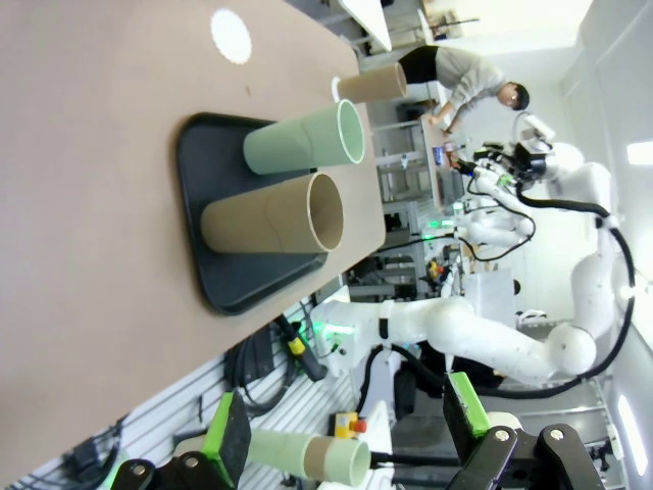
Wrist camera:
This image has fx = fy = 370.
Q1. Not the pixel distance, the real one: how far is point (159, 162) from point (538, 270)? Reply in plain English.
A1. In the real scene, point (159, 162) and point (538, 270) are separated by 506.1 cm, point to point.

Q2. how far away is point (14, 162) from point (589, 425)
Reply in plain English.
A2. The distance separating point (589, 425) and point (14, 162) is roughly 425.8 cm.

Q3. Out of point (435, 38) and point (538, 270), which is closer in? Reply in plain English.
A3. The nearer to the camera, of point (435, 38) and point (538, 270), is point (435, 38).

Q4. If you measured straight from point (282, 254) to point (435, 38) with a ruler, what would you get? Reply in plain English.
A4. Between point (282, 254) and point (435, 38), the distance is 394.6 cm.

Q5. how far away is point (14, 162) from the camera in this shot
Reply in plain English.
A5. The distance between the lens and point (14, 162) is 22.8 cm.

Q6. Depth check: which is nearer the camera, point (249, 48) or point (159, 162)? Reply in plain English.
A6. Comparing how far point (249, 48) and point (159, 162) are from the camera, the nearer is point (159, 162).

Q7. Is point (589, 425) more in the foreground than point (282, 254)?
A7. No

